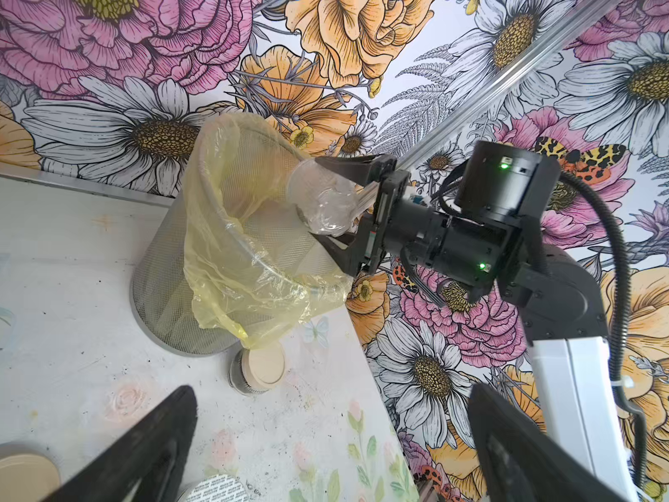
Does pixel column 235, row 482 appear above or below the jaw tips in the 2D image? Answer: Below
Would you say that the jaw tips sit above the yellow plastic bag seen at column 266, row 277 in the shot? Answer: No
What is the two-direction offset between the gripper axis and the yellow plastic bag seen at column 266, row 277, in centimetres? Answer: 7.0 cm to the left, 6.7 cm down
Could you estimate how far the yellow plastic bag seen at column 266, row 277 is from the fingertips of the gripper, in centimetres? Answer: 19.7 cm
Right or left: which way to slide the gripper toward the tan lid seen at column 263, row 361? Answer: Left
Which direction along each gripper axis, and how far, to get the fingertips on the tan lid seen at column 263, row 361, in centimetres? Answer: 12.0 cm to the left, 28.0 cm down, 26.5 cm forward
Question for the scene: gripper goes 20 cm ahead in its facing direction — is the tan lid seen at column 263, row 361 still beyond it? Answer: Yes
